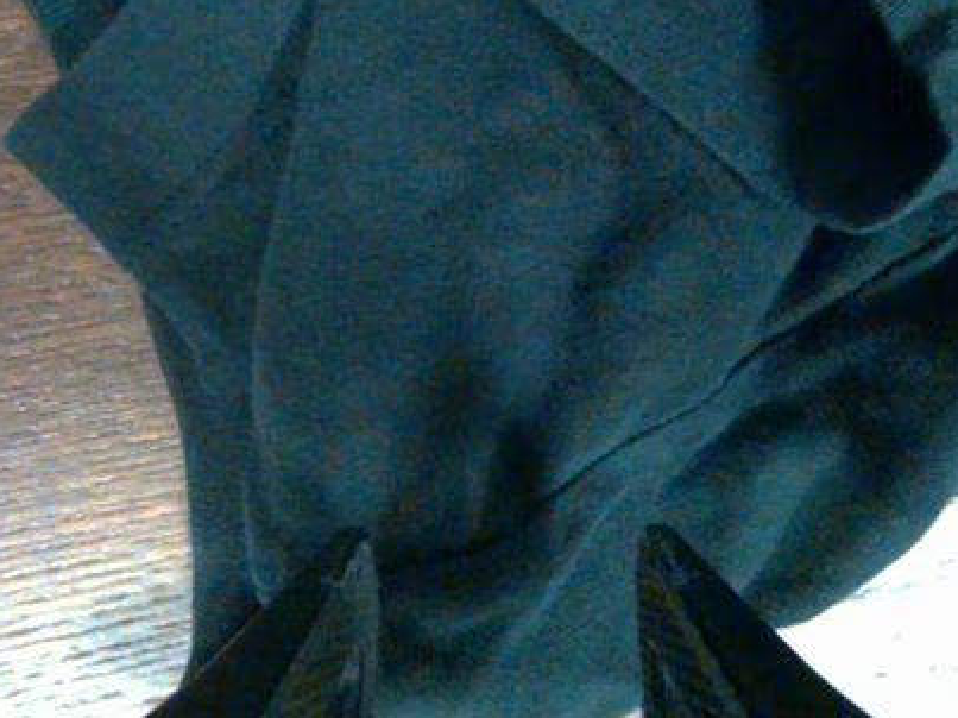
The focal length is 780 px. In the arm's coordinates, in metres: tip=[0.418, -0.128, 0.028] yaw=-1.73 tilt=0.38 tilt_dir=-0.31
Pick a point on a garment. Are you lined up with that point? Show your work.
Garment: at (678, 196)
Spot straight below the gripper: (494, 483)
Error right in the picture ≈ 0.030 m
Error up in the picture ≈ 0.048 m
Picture right, in the arm's axes = (cos(yaw), sin(yaw)) = (cos(-1.73), sin(-1.73)) = (-0.159, -0.987)
Picture up, in the arm's axes = (-sin(yaw), cos(yaw)) = (0.987, -0.159)
Move = error right · picture right + error up · picture up = 0.030 · (-0.159, -0.987) + 0.048 · (0.987, -0.159) = (0.043, -0.037) m
Goal = tip + move = (0.418, -0.128) + (0.043, -0.037) = (0.461, -0.165) m
Distance to move = √(0.043² + (-0.037)²) = 0.057 m
Lined up (within 0.02 m)? 0.057 ≥ 0.02, so no
